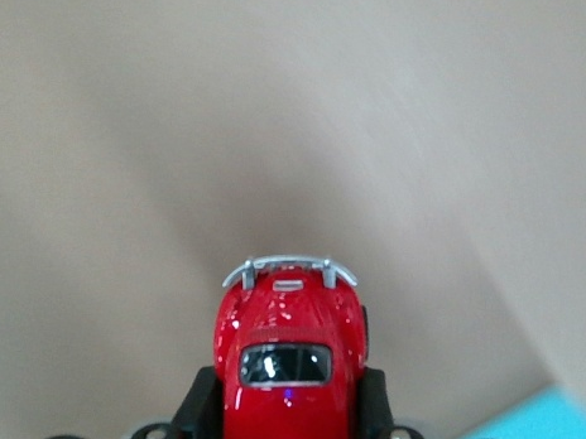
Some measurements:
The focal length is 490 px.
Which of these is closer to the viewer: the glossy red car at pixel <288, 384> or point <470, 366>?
The glossy red car at pixel <288, 384>.
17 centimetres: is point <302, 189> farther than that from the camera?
Yes.
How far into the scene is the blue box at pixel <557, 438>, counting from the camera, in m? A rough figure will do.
Approximately 0.28 metres.
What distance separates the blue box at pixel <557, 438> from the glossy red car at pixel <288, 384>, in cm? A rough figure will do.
Approximately 23 centimetres.
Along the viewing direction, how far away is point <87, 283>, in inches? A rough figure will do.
Approximately 13 inches.
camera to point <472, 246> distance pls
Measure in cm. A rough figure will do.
Approximately 32 centimetres.
